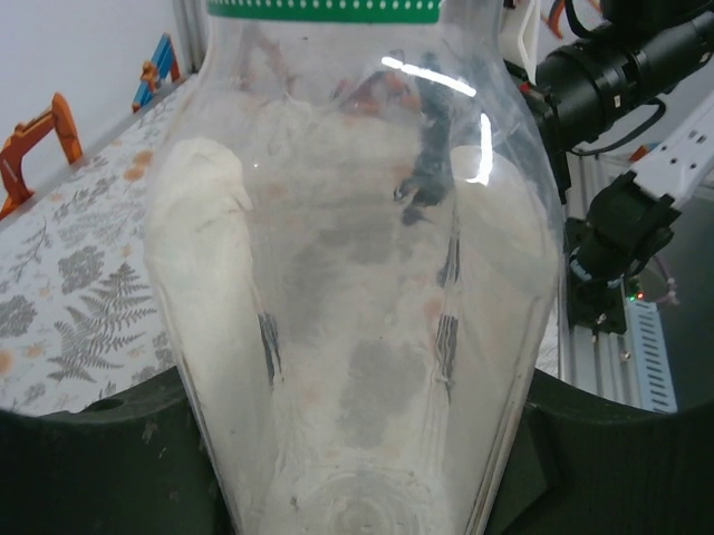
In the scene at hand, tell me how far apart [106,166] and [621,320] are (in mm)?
746

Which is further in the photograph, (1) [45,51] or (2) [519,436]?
(1) [45,51]

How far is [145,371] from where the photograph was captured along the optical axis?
450 millimetres

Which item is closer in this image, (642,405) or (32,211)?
(642,405)

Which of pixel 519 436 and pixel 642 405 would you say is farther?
pixel 642 405

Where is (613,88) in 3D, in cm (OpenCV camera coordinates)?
(14.8, -10.3, 24.6)

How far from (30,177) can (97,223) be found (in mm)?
148

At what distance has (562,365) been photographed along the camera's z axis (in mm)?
506

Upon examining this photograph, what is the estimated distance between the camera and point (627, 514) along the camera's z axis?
48 millimetres

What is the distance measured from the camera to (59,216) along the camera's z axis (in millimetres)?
576

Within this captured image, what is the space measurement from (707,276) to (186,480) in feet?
2.516

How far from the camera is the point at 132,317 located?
490 mm

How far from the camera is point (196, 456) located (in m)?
0.080

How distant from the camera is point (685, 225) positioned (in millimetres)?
694

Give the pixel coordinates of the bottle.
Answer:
(357,279)

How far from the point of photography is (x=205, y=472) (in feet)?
0.277

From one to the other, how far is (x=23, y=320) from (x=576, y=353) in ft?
2.064

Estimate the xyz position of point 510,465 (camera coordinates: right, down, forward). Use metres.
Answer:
(0.028, 0.035, 0.076)
